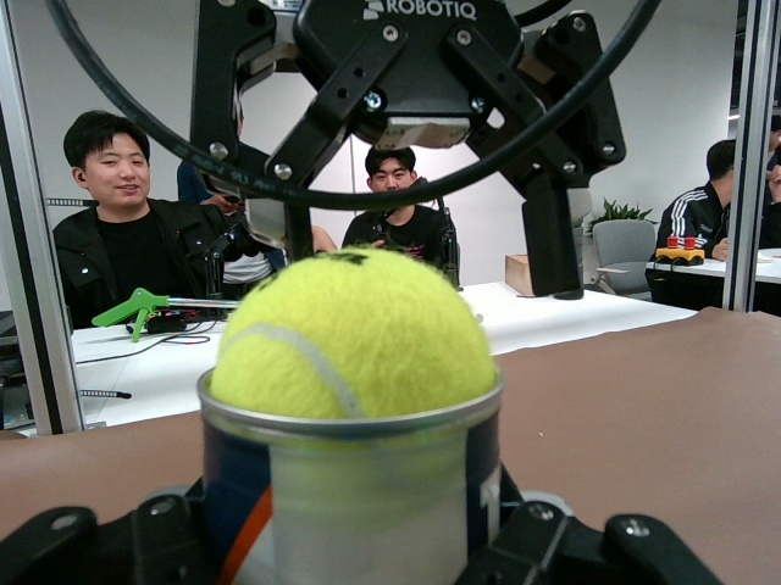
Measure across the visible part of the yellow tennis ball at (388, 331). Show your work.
Actual size: about 5.6 cm
Opposite edges: (221, 339), (481, 327)
Apparent size = sqrt((481 - 221)^2 + (339 - 327)^2) = 260 px
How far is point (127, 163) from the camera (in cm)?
126.7
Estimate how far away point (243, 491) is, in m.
0.089
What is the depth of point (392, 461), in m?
0.085
